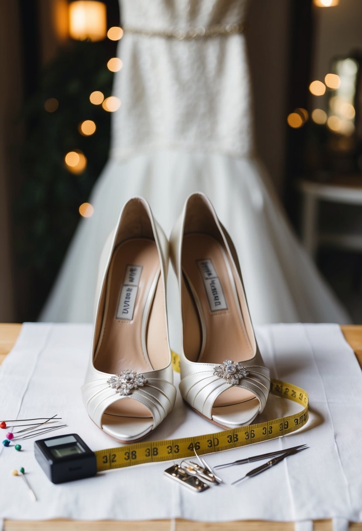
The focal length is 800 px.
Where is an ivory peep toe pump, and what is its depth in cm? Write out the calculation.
Position in the image: (130, 331)
Endpoints: (124, 442), (139, 197)
Size in pixels = √((139 - 124)² + (442 - 197)²) = 245 px
True size ≈ 26.7 cm
Depth = focal length · true size / size in pixels = 800 · 26.7 / 245 = 87.2 cm
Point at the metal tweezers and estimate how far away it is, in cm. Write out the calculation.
Position in the image: (260, 457)
Endpoints: (214, 467), (305, 445)
Size in pixels = √((305 - 214)² + (467 - 445)²) = 94 px
True size ≈ 8.4 cm
Depth = focal length · true size / size in pixels = 800 · 8.4 / 94 = 71.5 cm
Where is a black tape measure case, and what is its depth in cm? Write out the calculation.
Position in the image: (65, 458)
Endpoints: (34, 449), (96, 466)
Size in pixels = √((96 - 34)² + (466 - 449)²) = 64 px
True size ≈ 5.5 cm
Depth = focal length · true size / size in pixels = 800 · 5.5 / 64 = 68.8 cm
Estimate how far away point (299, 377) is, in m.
0.853
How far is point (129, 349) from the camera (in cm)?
86.9
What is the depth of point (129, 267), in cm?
95.1
